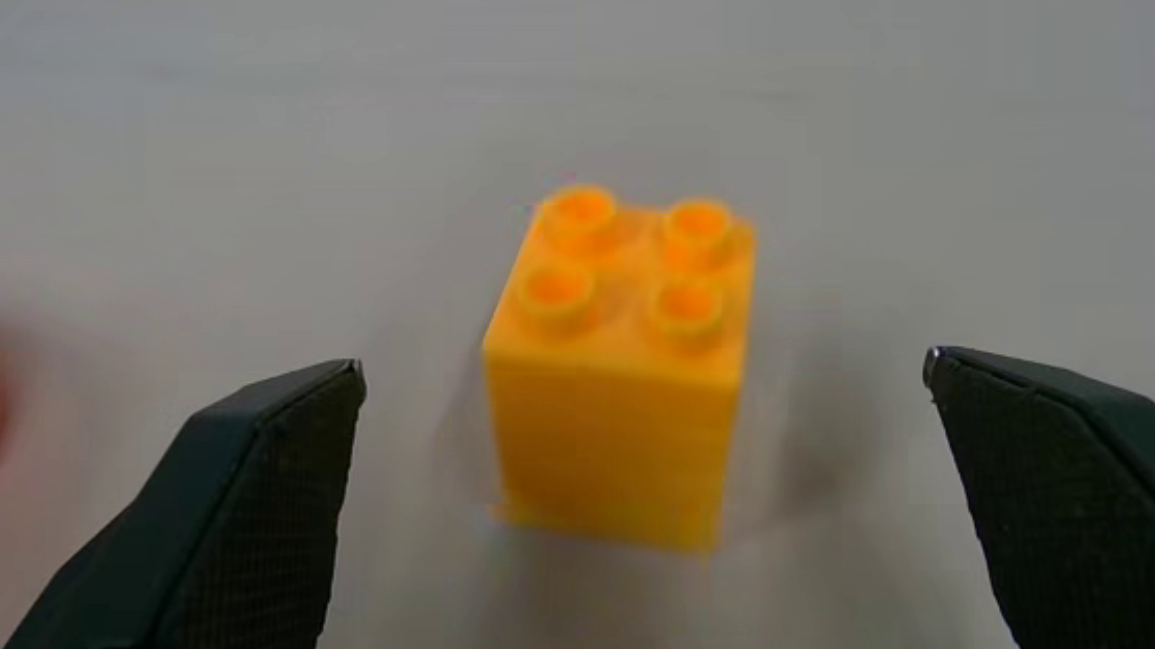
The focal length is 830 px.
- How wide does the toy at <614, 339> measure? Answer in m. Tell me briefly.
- Maybe 0.033 m.
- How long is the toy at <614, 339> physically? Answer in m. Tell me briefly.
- close to 0.049 m
